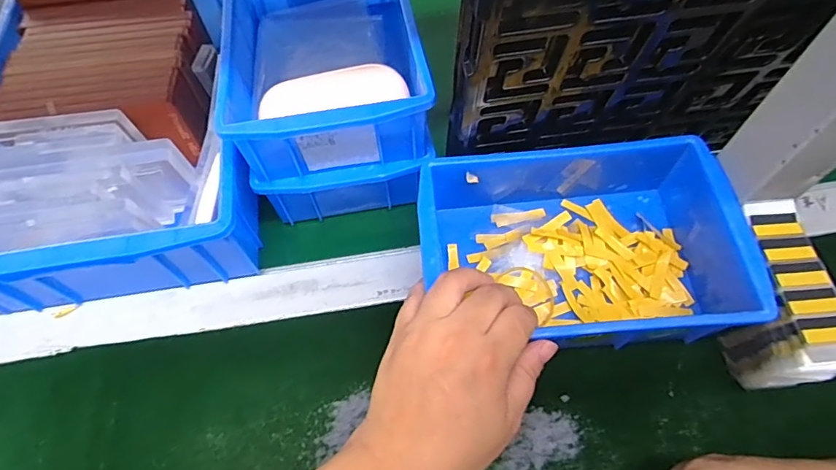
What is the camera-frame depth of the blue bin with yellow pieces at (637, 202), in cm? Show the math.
Edge pixels: (421, 265), (755, 235)
Physical span across the line of sight ≈ 22.7 cm
Span in pixels = √((755 − 421)² + (265 − 235)²) = 335 px
Focal length ≈ 480 px
Depth = focal length × physical span ÷ span in pixels = 480 × 22.7 ÷ 335 = 32.5 cm
